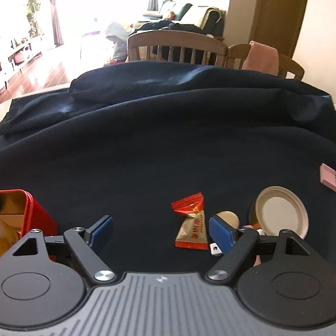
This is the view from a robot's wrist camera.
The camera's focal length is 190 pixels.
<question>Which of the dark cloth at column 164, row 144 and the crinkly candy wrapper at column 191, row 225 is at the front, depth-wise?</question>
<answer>the crinkly candy wrapper</answer>
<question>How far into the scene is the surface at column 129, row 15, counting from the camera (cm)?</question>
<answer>roughly 312.9 centimeters</answer>
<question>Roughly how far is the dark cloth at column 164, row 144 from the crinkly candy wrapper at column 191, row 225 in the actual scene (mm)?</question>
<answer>roughly 118 millimeters</answer>
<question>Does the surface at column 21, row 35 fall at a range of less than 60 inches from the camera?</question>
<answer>no</answer>
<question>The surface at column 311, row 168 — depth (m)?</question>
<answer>roughly 0.261 meters</answer>
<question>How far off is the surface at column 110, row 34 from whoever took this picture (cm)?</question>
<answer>roughly 172.9 centimeters</answer>
